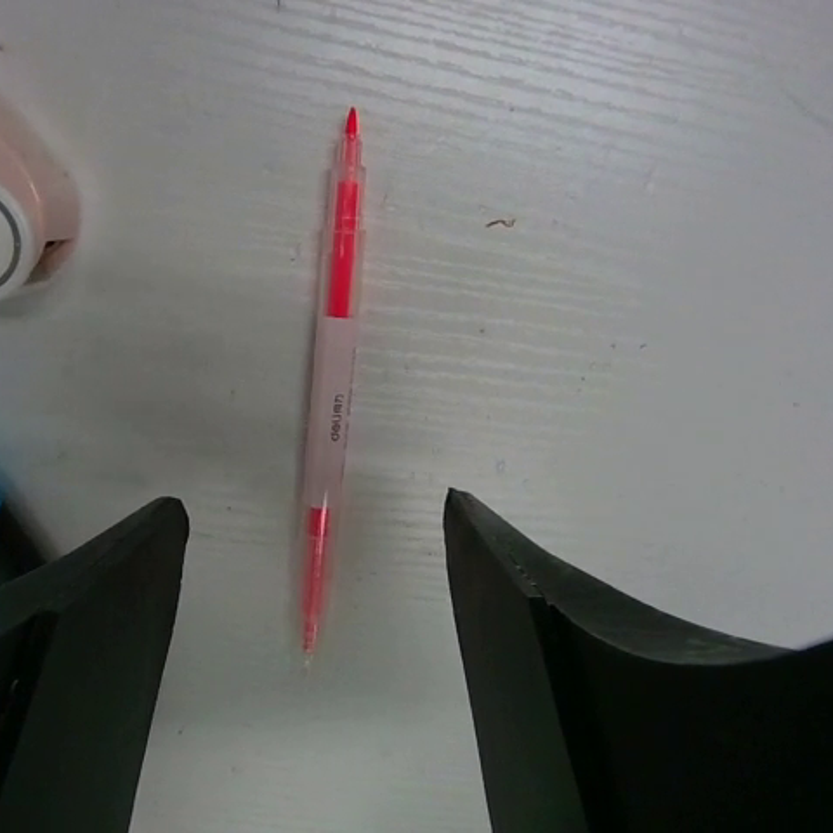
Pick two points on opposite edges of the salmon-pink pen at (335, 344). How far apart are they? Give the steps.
True size: about 14.1 cm
Opposite edges: (306, 654), (357, 119)
Apparent size = sqrt((357 - 306)^2 + (654 - 119)^2) = 537 px
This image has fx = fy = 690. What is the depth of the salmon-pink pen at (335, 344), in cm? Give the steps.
Depth = focal length * true size / apparent size = 690 * 14.1 / 537 = 18.1 cm
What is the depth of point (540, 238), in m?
0.17
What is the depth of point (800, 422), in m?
0.18
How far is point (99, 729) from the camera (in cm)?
9.5
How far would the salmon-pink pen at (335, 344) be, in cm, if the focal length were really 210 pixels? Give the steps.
Depth = focal length * true size / apparent size = 210 * 14.1 / 537 = 5.5 cm
